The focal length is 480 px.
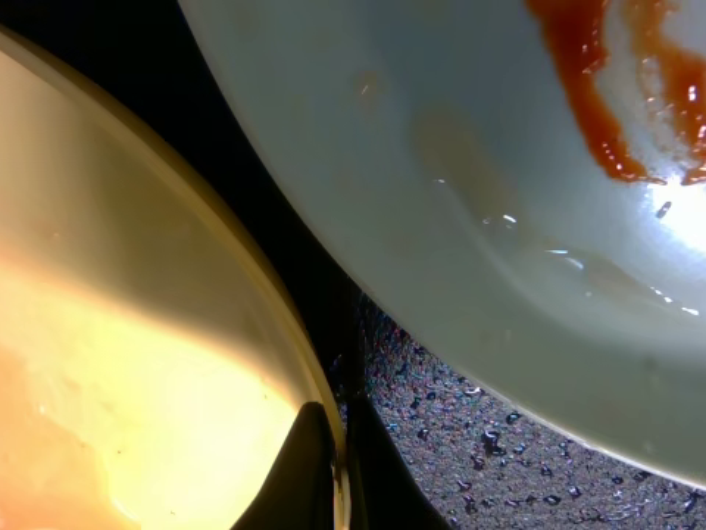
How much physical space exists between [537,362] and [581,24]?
5.2 cm

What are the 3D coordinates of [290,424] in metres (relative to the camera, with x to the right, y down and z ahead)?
(-0.013, 0.034, 0.100)

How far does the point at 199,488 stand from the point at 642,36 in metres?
0.12

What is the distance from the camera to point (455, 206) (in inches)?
2.87

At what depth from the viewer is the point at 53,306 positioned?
0.09 meters

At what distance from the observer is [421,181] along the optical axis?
71 millimetres

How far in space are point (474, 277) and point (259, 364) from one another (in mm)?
44

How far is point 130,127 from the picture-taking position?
75mm

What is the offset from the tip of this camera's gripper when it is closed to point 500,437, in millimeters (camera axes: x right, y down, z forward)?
(37, 2, 8)

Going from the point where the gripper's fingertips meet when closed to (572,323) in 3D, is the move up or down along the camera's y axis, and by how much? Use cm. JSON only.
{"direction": "up", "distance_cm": 2.5}

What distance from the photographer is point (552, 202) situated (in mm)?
74

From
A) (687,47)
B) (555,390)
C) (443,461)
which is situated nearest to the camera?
(687,47)

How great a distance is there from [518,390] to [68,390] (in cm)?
9.5

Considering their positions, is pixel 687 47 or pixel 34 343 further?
pixel 34 343

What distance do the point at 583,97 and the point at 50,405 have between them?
12.3 cm

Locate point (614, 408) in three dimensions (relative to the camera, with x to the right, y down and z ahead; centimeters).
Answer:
(4.5, 2.5, 8.5)

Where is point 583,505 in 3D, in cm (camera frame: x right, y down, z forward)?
(5.2, 5.5, 11.1)

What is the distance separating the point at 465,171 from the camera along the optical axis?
0.231 ft

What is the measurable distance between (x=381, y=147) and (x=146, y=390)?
0.07 metres

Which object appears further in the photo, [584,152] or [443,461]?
[443,461]

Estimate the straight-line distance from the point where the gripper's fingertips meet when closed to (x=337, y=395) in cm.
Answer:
0.9

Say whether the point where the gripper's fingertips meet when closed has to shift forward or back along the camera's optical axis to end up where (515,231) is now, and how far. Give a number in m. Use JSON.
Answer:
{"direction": "back", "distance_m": 0.020}

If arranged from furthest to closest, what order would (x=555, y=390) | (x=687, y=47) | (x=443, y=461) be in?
(x=443, y=461)
(x=555, y=390)
(x=687, y=47)

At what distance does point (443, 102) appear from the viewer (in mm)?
66

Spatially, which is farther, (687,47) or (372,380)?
(372,380)

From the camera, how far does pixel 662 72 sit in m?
0.07

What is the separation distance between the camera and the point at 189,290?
8.7 cm
